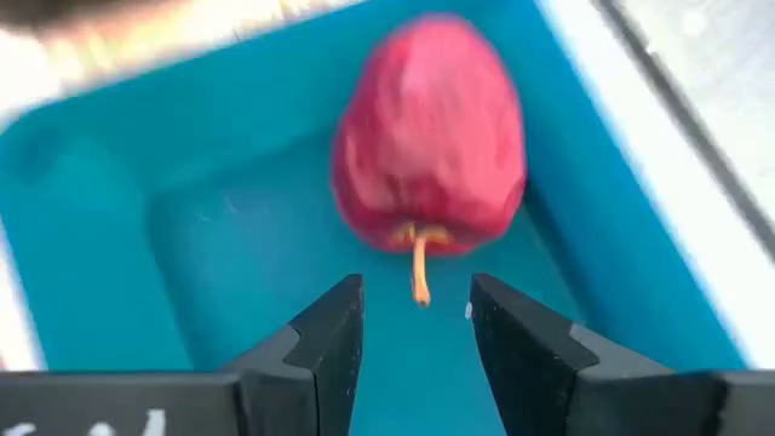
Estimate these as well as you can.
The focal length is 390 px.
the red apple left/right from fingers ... right: 0.6 centimetres
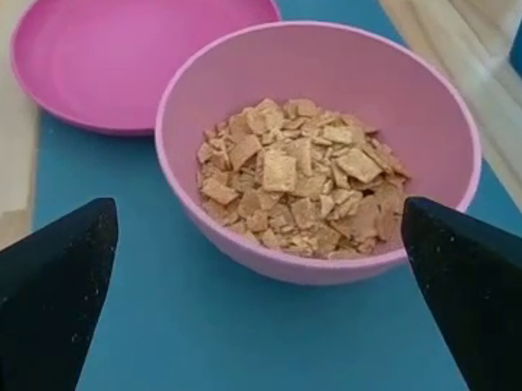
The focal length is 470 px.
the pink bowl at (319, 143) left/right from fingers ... right: 4.4 centimetres
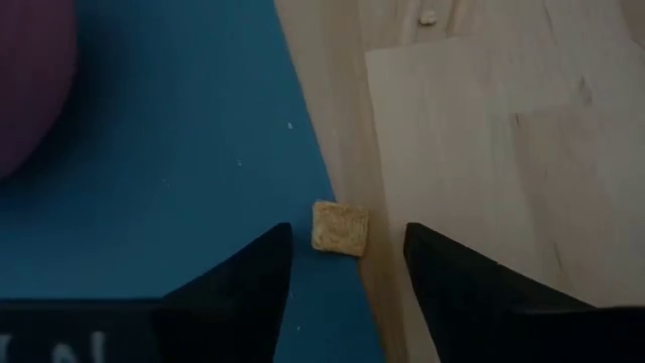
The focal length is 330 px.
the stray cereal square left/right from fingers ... left: 0.5 centimetres
